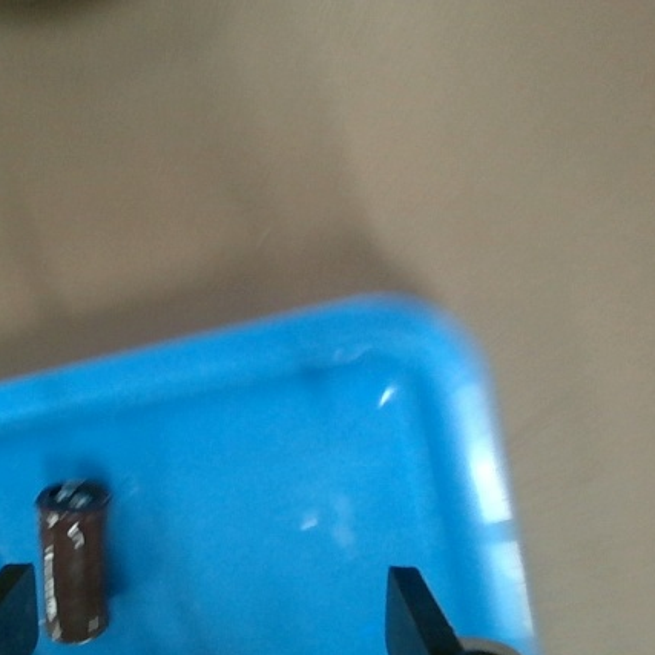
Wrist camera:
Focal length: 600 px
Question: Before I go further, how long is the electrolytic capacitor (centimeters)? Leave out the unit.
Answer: 6.9

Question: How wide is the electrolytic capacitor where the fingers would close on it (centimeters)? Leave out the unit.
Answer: 2.6

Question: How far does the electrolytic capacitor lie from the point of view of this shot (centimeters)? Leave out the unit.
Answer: 24.0

